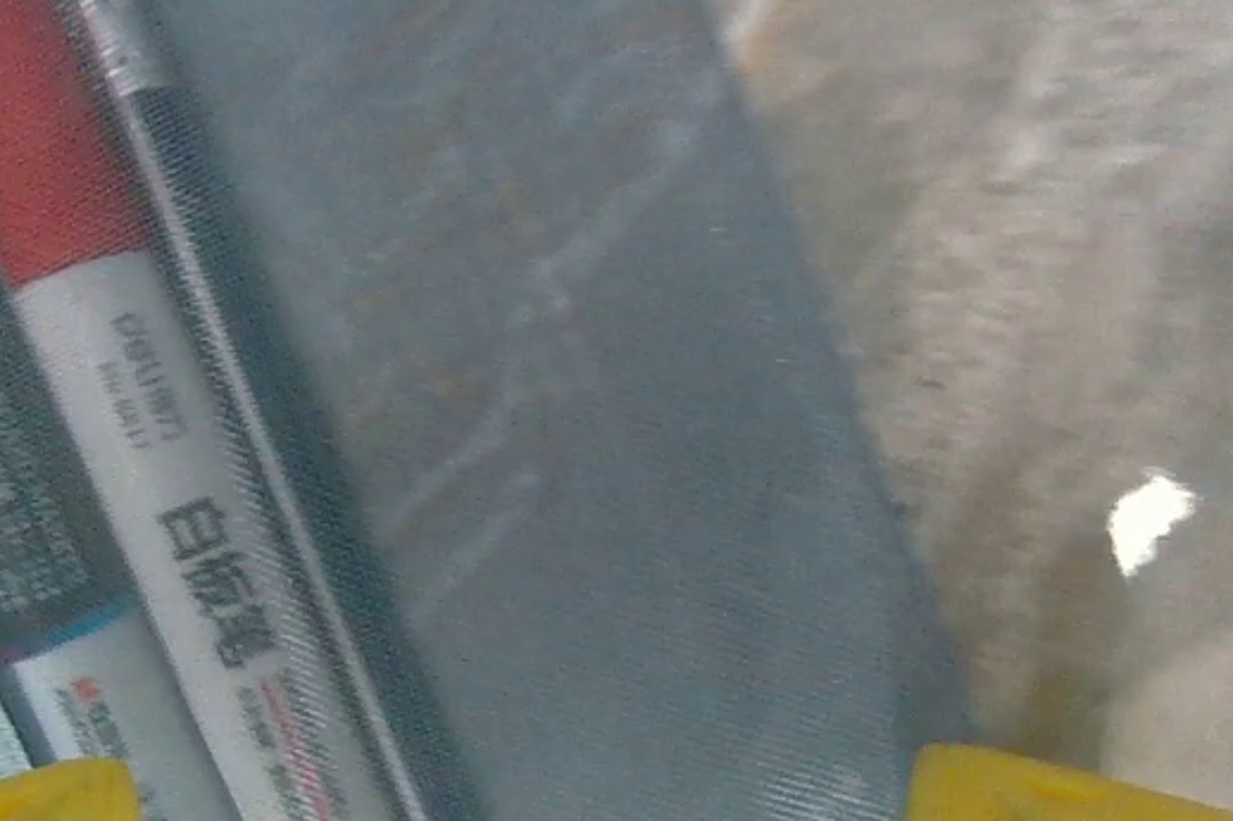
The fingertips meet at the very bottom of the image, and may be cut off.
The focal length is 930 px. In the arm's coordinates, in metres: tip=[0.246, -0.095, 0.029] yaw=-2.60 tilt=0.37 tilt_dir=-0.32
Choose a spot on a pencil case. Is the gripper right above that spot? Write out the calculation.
Pencil case: at (534, 422)
Where the gripper would land: (553, 732)
Offset right in the image ≈ -0.003 m
Offset up in the image ≈ 0.036 m
Image right, in the arm's axes = (cos(yaw), sin(yaw)) = (cos(-2.60), sin(-2.60)) = (-0.857, -0.516)
Image up, in the arm's axes = (-sin(yaw), cos(yaw)) = (0.516, -0.857)
Move = offset right × image right + offset up × image up = -0.003 × (-0.857, -0.516) + 0.036 × (0.516, -0.857) = (0.021, -0.029) m
Goal = tip + move = (0.246, -0.095) + (0.021, -0.029) = (0.267, -0.124) m
Length of the move = √(0.021² + (-0.029)²) = 0.036 m
Lined up (within 0.02 m)? 0.036 ≥ 0.02, so no
